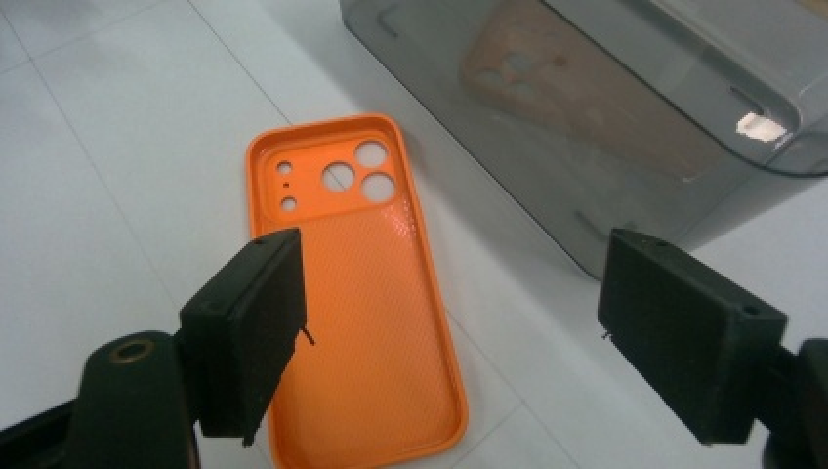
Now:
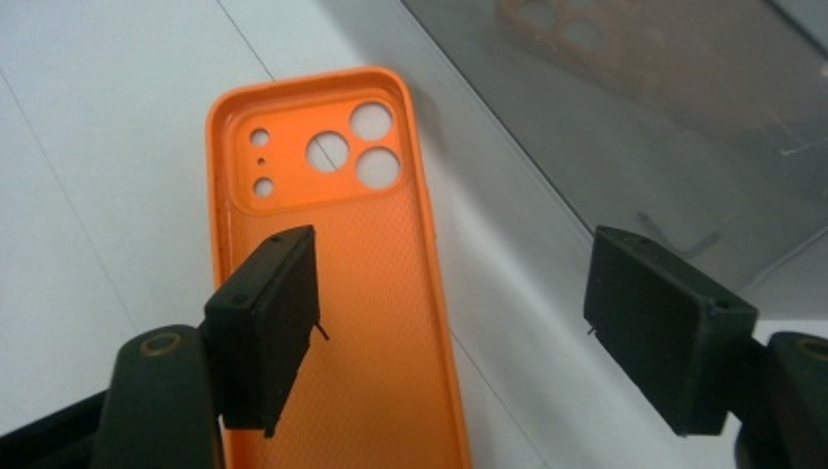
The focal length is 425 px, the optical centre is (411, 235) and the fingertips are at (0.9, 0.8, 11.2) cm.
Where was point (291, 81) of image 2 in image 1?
[310, 124]
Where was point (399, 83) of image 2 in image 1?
[393, 125]
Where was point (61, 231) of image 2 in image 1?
[119, 244]
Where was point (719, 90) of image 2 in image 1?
[628, 132]
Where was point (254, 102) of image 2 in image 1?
[281, 141]
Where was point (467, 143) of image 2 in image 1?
[445, 169]
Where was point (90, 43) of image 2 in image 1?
[145, 104]
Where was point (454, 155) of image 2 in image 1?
[436, 178]
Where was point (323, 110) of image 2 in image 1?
[333, 147]
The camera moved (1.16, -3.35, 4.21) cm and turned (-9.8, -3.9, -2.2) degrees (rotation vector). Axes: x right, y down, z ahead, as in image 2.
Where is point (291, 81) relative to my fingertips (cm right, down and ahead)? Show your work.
Match in image 1: (310, 124)
Lens distortion: small
With the camera's turn undone = (310, 124) rotated by (9.8, 3.9, 2.2) degrees = (341, 41)
Disparity in x = 341 - 291 = 50 px
Pixels from centre = 341 - 411 = -70 px
Depth = (focal length · move right - pixels from centre · move ahead) / disparity = (425 · 1.16 - (-70) · 4.21) / 50 = (493 - (-294.7)) / 50 = 787.7 / 50 = 15.8 cm
Right of the camera = (x - centre x) · depth / focal length = (291 - 411) · 15.8 / 425 = -4.5 cm
Down from the camera = (y - centre y) · depth / focal length = (81 - 235) · 15.8 / 425 = -5.7 cm
From the fingertips = (right, down, depth) - fingertips = (-4.5, -5.7, 15.8) - (0.9, 0.8, 11.2) = (-5.4, -6.5, 4.6) cm
Between the fingers? no
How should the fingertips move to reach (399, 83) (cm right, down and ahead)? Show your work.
Match in image 1: (393, 125)
Lens distortion: small
With the camera's turn undone = (393, 125) rotated by (9.8, 3.9, 2.2) degrees = (428, 43)
Disparity in y = 43 - 83 = -40 px
Pixels from centre = 43 - 235 = -192 px
Depth = (focal length · move down - pixels from centre · move ahead) / disparity = (425 · (-3.35) - (-192) · 4.21) / (-40) = (-1423.75 - (-808.32)) / (-40) = -615.43 / (-40) = 15.4 cm
Right of the camera = (x - centre x) · depth / focal length = (399 - 411) · 15.4 / 425 = -0.4 cm
Down from the camera = (y - centre y) · depth / focal length = (83 - 235) · 15.4 / 425 = -5.5 cm
From the fingertips = (right, down, depth) - fingertips = (-0.4, -5.5, 15.4) - (0.9, 0.8, 11.2) = (-1.3, -6.3, 4.2) cm
Between the fingers? no
